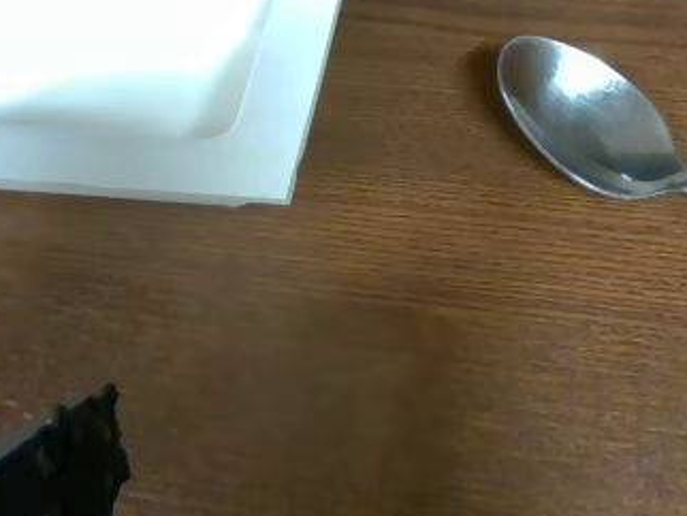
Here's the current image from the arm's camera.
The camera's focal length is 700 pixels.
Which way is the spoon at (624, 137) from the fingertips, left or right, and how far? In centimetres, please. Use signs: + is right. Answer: +5.6
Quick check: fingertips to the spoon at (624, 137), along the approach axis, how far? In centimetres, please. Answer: 13.2
